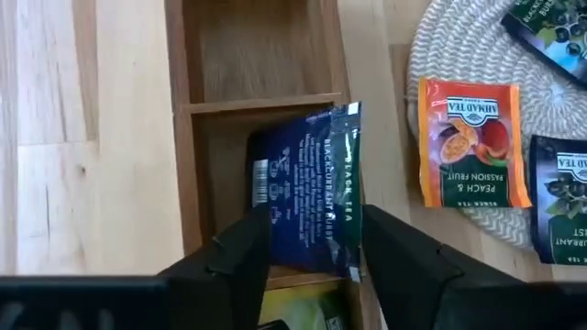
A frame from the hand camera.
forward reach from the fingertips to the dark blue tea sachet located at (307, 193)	0.7 in
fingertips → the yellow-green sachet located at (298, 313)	1.6 in
